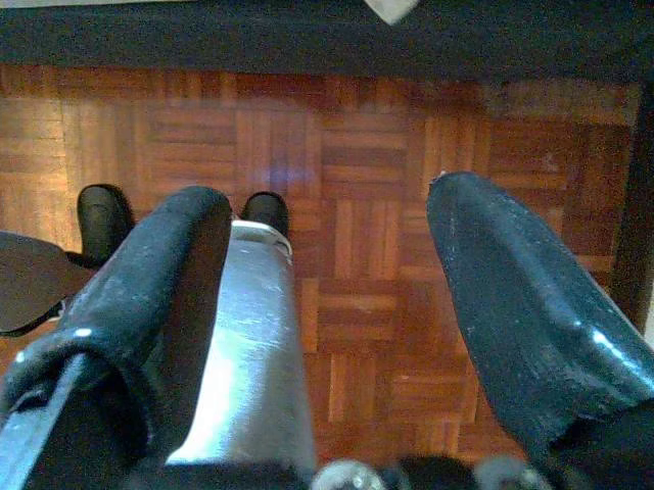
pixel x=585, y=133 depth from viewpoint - 637mm
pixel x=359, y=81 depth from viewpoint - 601mm
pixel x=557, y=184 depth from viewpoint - 655mm
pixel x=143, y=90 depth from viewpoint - 584mm
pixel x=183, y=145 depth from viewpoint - 605mm
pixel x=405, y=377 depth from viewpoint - 702mm
